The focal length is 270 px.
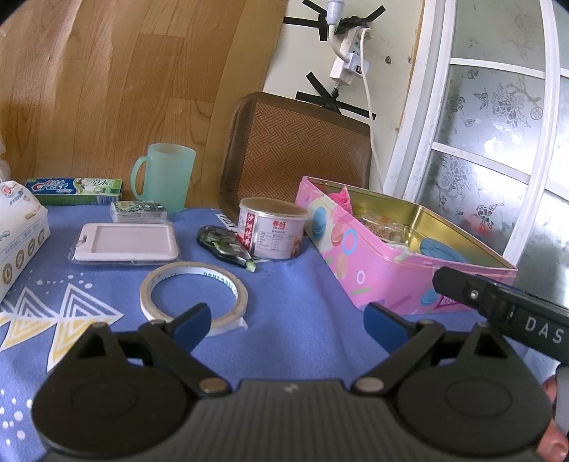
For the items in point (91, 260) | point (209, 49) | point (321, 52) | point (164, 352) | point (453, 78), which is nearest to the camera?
point (164, 352)

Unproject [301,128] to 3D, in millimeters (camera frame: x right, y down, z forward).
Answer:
(22, -233, 505)

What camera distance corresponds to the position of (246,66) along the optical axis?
1.379ft

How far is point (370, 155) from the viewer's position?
0.622 metres

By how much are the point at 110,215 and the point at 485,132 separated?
78.1cm

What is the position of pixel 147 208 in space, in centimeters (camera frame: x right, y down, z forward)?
(-19.2, -4.6, 31.5)

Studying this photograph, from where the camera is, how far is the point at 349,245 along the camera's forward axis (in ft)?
0.914

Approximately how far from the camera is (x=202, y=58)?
0.376m

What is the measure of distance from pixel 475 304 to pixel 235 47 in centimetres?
52.7

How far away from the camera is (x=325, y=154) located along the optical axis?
553mm

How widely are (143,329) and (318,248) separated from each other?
0.290m

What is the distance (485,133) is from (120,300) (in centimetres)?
75.3

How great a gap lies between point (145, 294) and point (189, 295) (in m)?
0.040

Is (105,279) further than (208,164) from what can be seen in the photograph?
No

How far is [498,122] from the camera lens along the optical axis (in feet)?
1.439

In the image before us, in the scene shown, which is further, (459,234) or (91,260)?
(459,234)

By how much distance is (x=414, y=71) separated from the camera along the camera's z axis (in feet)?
1.902

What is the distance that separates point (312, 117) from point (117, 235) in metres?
0.437

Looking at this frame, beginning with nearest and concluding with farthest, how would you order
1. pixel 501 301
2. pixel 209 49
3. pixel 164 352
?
pixel 164 352
pixel 501 301
pixel 209 49

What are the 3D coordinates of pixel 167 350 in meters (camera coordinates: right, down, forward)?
(-0.039, 0.034, 0.073)

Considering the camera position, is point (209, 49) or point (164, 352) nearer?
point (164, 352)

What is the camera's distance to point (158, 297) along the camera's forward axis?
19.6cm

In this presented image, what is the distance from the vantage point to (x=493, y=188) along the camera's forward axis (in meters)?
0.477
